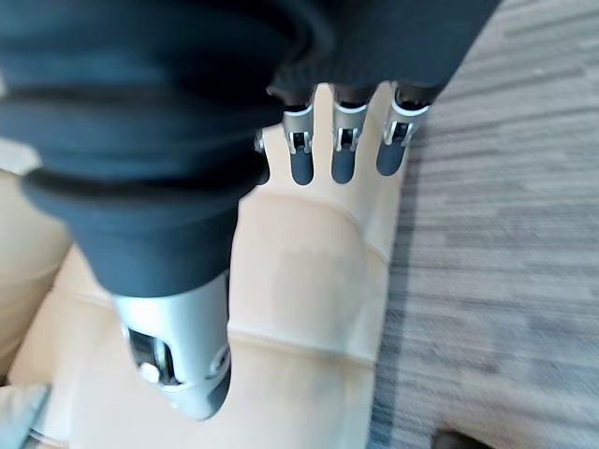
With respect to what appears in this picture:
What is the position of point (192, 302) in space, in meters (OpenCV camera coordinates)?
(-0.018, 0.012, 0.057)

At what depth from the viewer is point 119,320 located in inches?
18.55

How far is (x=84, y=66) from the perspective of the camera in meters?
0.038

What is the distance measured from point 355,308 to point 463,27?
386mm

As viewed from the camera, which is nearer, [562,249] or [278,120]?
[278,120]

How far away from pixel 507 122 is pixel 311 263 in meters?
0.688

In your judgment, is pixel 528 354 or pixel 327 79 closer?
pixel 327 79

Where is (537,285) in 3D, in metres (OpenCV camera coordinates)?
(0.483, 0.088, 0.567)

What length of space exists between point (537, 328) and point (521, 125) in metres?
0.473

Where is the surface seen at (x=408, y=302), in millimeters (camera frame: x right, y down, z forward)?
(272, 139, 656)

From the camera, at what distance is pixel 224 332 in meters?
0.071

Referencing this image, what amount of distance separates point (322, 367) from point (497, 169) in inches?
25.14

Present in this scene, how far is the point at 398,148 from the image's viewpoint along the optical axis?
0.159 meters

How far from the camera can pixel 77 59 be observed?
37 mm

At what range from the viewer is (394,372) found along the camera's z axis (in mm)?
620

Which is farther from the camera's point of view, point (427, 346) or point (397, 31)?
point (427, 346)

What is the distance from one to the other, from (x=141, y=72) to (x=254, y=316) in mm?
340

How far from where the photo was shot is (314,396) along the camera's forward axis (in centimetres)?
33.3

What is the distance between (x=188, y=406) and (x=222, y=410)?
0.289 m

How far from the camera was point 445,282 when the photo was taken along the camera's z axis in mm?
637

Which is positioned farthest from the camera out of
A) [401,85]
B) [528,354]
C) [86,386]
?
[528,354]

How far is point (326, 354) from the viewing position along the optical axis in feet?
1.161

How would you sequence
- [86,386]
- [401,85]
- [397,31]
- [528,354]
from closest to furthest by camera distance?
[397,31], [401,85], [86,386], [528,354]
